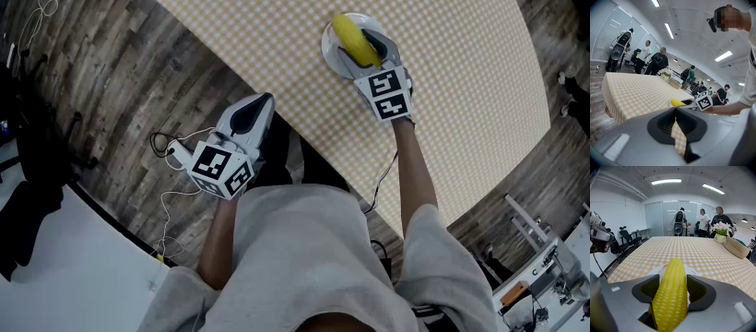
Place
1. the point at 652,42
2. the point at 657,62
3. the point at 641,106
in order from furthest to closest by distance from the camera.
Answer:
the point at 652,42
the point at 657,62
the point at 641,106

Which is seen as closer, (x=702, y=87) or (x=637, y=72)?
(x=637, y=72)

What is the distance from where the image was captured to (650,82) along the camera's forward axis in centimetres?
42.4

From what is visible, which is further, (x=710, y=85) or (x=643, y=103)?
(x=710, y=85)

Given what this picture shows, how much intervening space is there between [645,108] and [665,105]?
118mm

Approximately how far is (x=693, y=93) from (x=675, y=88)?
306.0 centimetres

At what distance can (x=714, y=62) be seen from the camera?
2969 mm

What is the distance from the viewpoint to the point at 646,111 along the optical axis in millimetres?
175

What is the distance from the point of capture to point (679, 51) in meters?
3.560

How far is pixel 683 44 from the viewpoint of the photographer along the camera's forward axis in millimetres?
3360

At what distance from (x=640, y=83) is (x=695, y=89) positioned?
3526 millimetres

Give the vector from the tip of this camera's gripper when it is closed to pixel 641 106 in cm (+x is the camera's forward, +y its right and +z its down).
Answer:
(7.1, -14.4, 4.8)

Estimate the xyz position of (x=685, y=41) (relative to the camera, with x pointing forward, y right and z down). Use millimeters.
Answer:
(3106, 1005, -3352)

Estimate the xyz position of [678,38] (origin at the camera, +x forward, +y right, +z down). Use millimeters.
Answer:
(3188, 398, -3690)

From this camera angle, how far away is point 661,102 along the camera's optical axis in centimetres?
27.5

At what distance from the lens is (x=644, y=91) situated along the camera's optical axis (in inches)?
11.02

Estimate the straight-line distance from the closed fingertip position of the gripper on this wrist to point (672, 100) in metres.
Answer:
0.205

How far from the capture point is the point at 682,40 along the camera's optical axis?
317.7 cm

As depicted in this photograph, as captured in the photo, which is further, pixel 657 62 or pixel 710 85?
pixel 710 85

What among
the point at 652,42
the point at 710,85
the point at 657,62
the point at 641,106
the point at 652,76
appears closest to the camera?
the point at 641,106

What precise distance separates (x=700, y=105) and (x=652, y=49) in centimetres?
431.9

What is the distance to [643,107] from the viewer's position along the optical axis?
0.595ft

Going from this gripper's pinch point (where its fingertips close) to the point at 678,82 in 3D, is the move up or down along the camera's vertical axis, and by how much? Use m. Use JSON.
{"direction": "up", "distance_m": 0.065}

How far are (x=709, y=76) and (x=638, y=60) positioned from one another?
4730 mm

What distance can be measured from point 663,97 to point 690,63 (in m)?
3.805

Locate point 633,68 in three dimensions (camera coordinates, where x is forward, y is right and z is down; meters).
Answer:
(2.310, -2.285, -0.843)

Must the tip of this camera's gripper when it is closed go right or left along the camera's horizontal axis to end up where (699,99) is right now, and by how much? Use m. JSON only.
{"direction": "right", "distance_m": 0.113}
